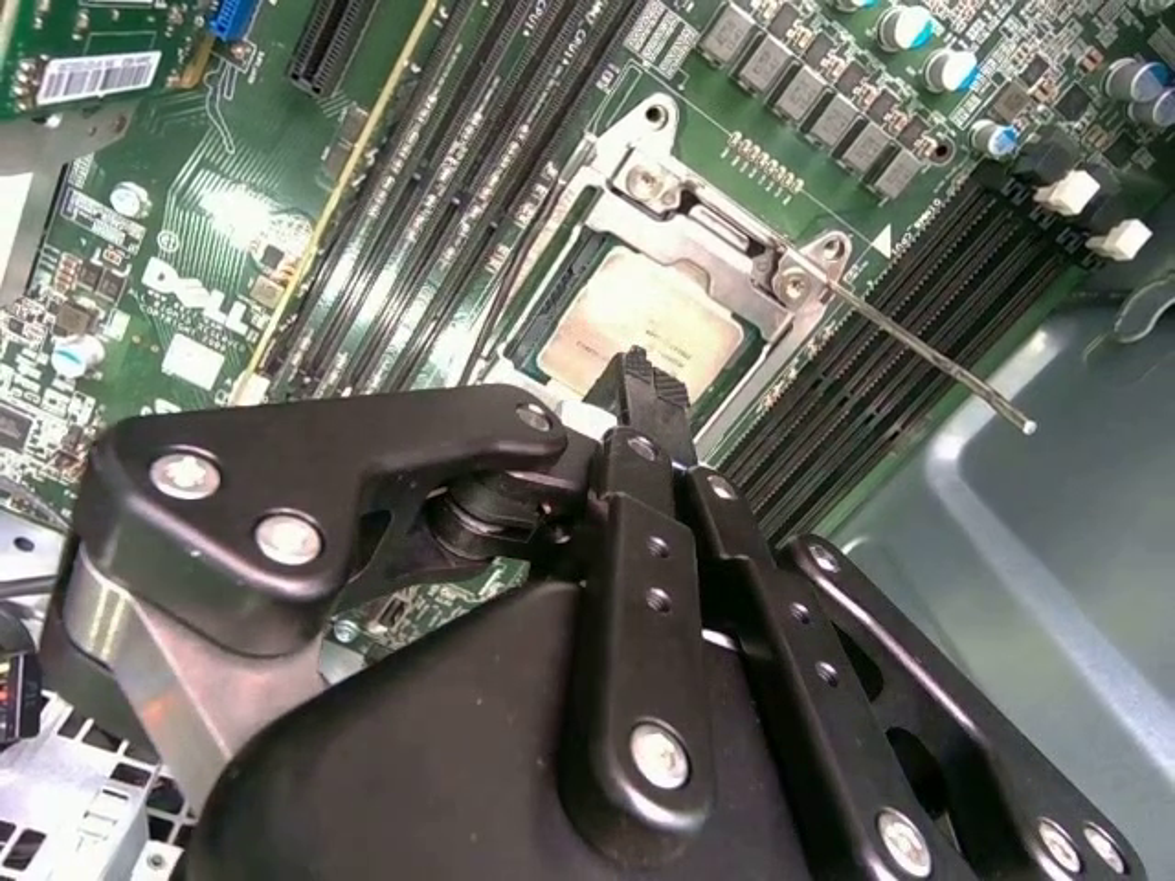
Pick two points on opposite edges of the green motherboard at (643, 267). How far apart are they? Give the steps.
True span ≈ 25.8 cm
Endpoints: (37, 267), (1096, 267)
Apparent span = 1096 - 37 = 1059 px
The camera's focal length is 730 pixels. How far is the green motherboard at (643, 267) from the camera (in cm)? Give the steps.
Distance = focal length · true span / apparent span = 730 · 25.8 / 1059 = 17.8 cm
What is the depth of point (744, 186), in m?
0.174
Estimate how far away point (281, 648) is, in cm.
6.9
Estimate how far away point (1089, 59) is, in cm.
16.3
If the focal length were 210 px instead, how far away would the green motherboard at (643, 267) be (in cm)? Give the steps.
Distance = focal length · true span / apparent span = 210 · 25.8 / 1059 = 5.1 cm
